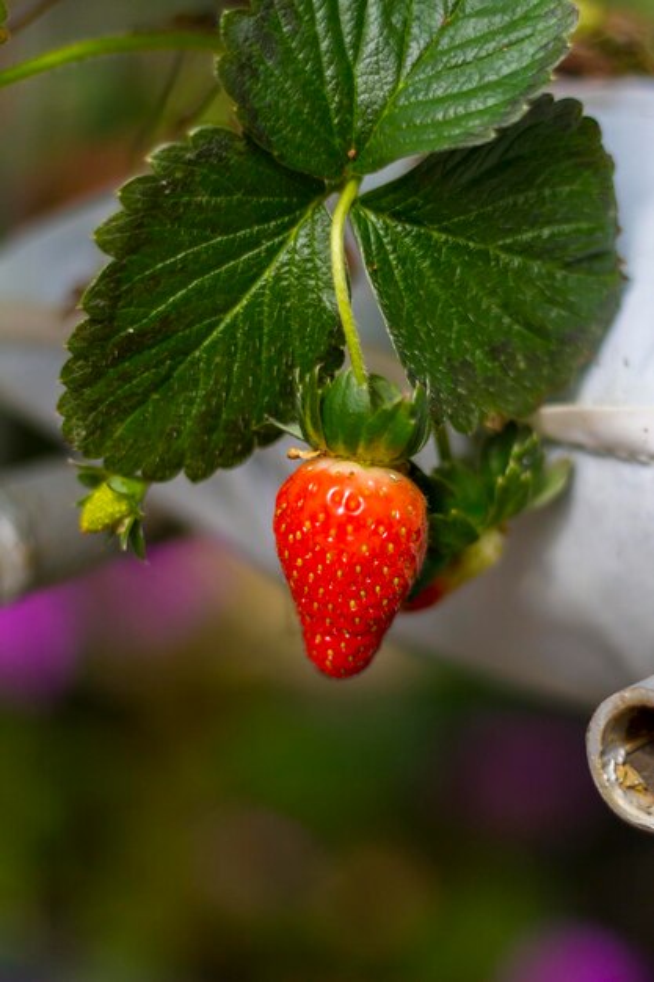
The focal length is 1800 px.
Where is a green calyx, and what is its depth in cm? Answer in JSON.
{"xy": [363, 419], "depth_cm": 29.3}
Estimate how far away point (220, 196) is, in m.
0.310
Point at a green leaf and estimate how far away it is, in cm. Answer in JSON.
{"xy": [201, 312], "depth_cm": 31.2}
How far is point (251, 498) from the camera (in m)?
0.424
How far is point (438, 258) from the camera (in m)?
0.315
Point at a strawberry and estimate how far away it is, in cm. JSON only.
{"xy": [353, 524], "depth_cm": 29.5}
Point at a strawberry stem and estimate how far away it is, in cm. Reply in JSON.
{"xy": [344, 278], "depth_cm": 30.1}
